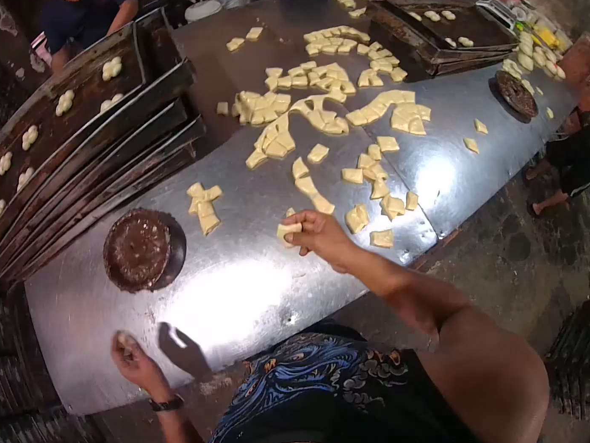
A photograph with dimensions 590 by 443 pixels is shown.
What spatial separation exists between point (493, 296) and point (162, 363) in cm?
175.8

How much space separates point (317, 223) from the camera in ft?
1.381

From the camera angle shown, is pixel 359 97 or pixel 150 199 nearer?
pixel 150 199

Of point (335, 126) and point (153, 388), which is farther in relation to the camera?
point (335, 126)

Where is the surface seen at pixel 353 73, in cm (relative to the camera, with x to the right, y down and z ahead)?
(17.1, -43.7, 67.1)

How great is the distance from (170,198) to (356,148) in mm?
465

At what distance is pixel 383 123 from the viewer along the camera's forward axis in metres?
0.630

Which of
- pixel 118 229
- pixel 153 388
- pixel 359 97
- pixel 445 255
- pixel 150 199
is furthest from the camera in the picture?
pixel 445 255

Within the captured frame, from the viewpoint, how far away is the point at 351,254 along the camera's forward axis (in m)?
0.373

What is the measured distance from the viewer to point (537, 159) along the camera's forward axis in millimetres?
1326

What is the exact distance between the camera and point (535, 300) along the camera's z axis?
1.193 meters

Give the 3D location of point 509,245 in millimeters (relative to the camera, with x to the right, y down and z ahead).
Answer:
(1417, 152, 1288)

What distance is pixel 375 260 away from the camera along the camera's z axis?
1.182 feet

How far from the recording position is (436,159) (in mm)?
606

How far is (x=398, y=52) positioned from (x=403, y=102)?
0.263 m

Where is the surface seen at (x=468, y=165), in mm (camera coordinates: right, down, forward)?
(489, -160, 607)

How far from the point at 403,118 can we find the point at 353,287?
0.469 meters

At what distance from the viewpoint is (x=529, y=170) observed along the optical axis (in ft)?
4.580

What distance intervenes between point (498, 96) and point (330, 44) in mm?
675

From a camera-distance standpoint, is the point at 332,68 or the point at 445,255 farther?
the point at 445,255

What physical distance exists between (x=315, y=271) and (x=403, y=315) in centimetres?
21.8

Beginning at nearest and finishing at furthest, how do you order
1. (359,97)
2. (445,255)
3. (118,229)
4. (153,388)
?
(153,388) < (118,229) < (359,97) < (445,255)

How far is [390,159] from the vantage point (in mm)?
605
